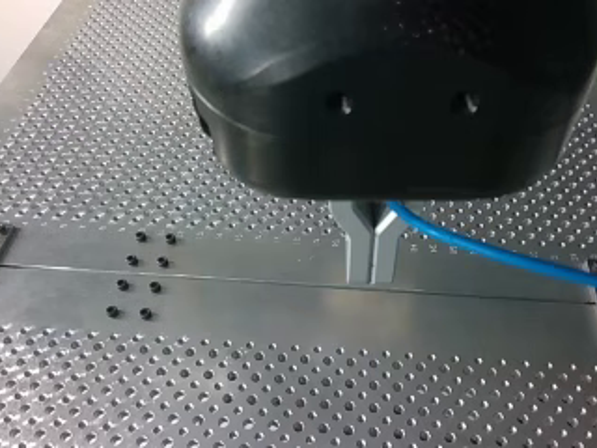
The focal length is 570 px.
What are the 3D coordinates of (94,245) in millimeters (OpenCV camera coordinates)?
(-203, 22, 579)

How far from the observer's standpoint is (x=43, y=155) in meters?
0.67

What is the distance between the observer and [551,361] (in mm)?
479

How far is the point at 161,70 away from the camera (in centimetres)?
78.7

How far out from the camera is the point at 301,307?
0.52 meters

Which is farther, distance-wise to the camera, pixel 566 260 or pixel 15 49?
pixel 15 49

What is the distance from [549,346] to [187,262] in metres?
0.35

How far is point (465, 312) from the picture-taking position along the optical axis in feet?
1.69

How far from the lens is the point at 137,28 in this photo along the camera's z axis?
2.819ft

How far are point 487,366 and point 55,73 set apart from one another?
2.157 feet

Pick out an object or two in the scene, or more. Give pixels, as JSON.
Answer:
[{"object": "blue cable", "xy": [534, 266]}]

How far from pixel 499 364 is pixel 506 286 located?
87mm

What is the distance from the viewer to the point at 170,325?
51.4cm

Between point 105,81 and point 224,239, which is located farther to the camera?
point 105,81

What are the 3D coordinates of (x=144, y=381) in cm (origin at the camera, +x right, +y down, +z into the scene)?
(-12.8, 13.2, 47.9)

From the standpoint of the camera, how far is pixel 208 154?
2.201ft

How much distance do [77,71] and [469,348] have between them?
2.032 feet

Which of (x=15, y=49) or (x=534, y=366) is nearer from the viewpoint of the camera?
(x=534, y=366)
